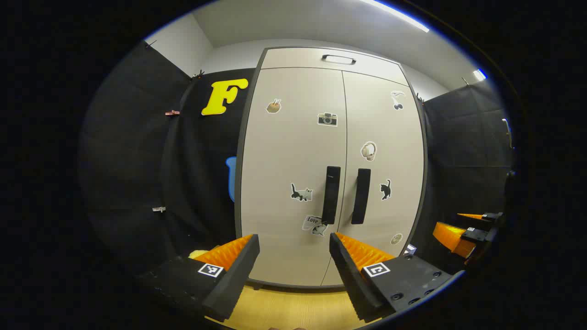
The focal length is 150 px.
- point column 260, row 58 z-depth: 14.4 inches
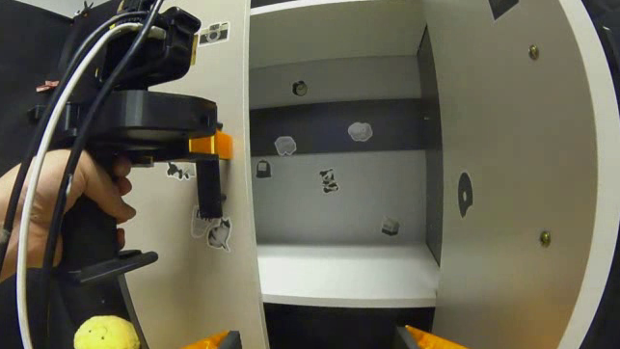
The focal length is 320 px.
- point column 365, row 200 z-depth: 24.3 inches
